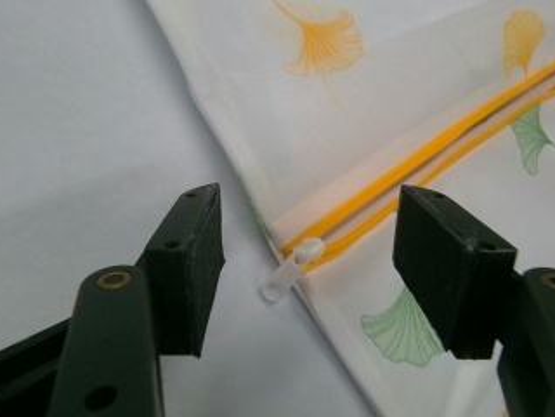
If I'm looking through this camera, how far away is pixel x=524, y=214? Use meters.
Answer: 0.209
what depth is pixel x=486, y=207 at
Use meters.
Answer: 0.199
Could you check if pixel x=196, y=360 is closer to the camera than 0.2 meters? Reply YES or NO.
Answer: YES.
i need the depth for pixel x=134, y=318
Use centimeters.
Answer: 6.1
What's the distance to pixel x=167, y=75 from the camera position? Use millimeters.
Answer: 149
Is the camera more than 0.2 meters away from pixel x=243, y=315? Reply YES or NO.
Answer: NO.
